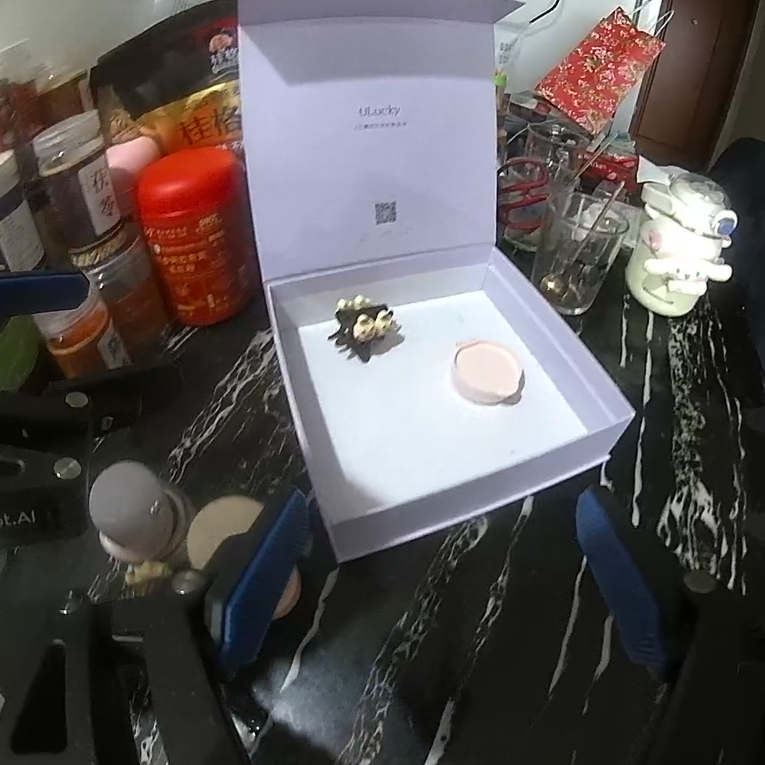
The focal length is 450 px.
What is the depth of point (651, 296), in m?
0.465
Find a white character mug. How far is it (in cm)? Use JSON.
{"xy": [681, 255], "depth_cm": 41.1}
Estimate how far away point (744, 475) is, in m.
0.341
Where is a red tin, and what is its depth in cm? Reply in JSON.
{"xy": [197, 244], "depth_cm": 32.5}
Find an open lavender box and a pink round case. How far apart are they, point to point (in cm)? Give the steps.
Open lavender box: pixel (583, 443), depth: about 29.2 cm
Pink round case: pixel (487, 376), depth: about 36.0 cm
Offset in the image plane: about 7.5 cm
Depth offset = 36.0 - 29.2 = 6.8 cm
Straight-line distance = sqrt(offset in the image plane^2 + depth offset^2) = sqrt(7.5^2 + 6.8^2) = 10.1 cm
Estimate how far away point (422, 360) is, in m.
0.389
